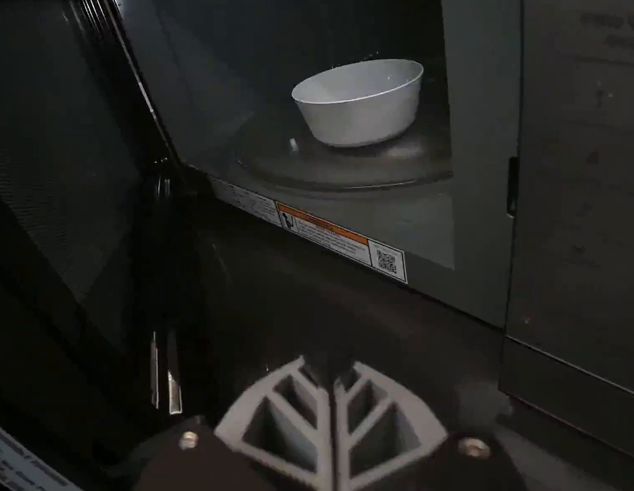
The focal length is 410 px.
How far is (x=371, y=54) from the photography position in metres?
0.592

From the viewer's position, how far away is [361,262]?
0.976ft

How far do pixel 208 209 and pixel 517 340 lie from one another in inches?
14.19

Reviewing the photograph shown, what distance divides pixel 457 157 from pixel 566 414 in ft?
0.421

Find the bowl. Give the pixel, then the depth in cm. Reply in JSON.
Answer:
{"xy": [358, 102], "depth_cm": 31.2}

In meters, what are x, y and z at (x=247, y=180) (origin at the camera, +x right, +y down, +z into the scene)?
(-0.066, -0.062, 0.383)

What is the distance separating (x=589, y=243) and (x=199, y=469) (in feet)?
0.408

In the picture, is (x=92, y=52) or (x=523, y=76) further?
(x=92, y=52)

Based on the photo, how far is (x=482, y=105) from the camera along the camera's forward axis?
160 millimetres

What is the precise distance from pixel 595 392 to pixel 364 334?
5.57 inches

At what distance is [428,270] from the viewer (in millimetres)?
246

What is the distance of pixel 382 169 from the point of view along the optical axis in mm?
320

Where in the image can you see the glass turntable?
[338,166]

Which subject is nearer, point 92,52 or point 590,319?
point 590,319

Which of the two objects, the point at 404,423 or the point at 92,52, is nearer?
the point at 404,423

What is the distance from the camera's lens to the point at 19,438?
0.276 ft

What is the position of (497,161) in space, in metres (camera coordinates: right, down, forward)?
(0.078, -0.036, 0.170)

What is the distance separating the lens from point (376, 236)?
272 mm

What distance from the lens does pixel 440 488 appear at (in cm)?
6.0
